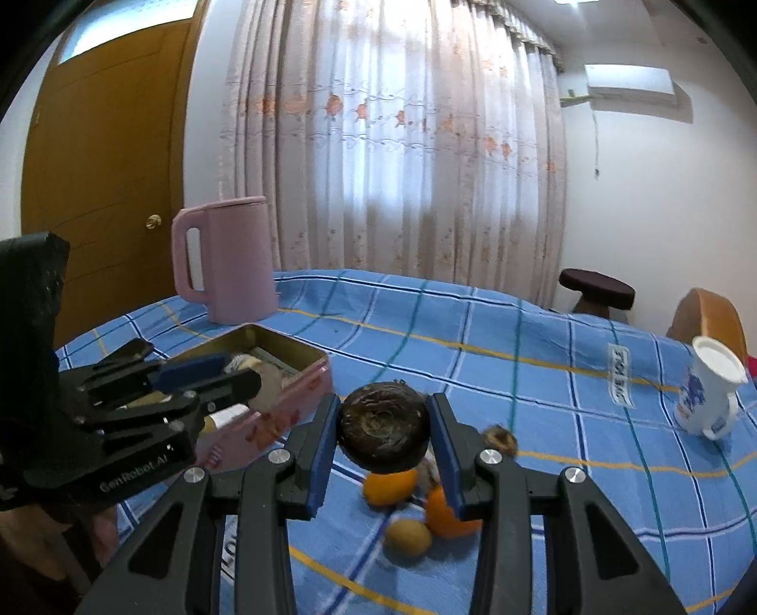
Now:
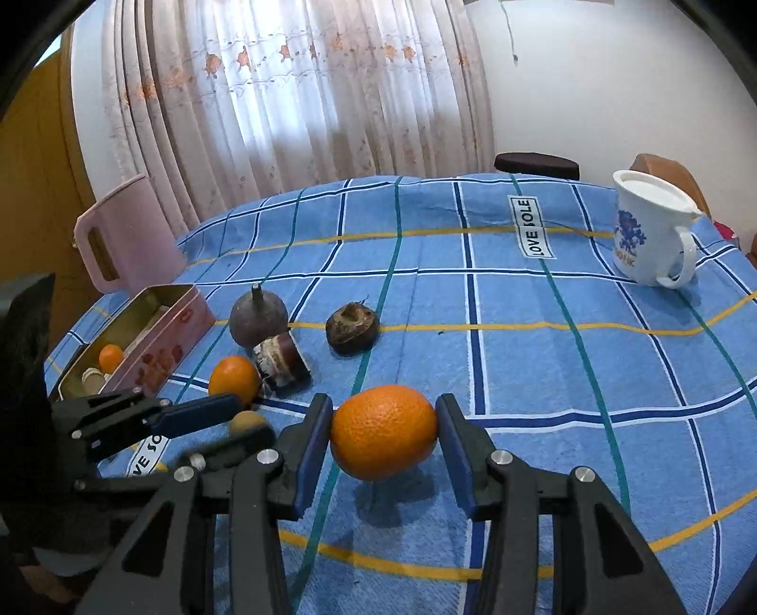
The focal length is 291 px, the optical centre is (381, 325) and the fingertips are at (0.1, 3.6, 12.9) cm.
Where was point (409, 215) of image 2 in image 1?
[526, 342]
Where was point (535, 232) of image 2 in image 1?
[622, 381]
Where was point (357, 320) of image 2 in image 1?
[506, 444]
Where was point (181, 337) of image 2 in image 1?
[303, 403]
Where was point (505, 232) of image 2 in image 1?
[599, 377]
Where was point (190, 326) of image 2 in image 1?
[314, 394]
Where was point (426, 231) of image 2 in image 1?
[539, 362]
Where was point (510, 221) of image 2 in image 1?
[605, 368]
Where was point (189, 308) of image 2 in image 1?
[319, 376]
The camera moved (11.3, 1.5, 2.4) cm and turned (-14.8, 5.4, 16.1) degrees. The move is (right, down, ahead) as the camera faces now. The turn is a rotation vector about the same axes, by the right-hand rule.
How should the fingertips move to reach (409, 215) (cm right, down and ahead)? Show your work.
In image 1: (526, 342)
Lens distortion: too large to triangulate
Depth by eye ≈ 33.2 cm
Right of the camera ≈ 3.3 cm
Down from the camera ≈ -13.3 cm
Offset = (right, down, depth) − fingertips = (3.3, -13.3, 33.2) − (0.1, 3.6, 12.9) = (3.2, -16.9, 20.3) cm
Would the fingertips close on that exact spot? no
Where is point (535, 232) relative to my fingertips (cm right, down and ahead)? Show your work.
In image 1: (622, 381)
Lens distortion: too large to triangulate
Depth by eye ≈ 28.1 cm
Right of the camera ≈ 17.2 cm
Down from the camera ≈ -10.4 cm
Offset = (right, down, depth) − fingertips = (17.2, -10.4, 28.1) − (0.1, 3.6, 12.9) = (17.1, -14.0, 15.2) cm
Would the fingertips close on that exact spot? no
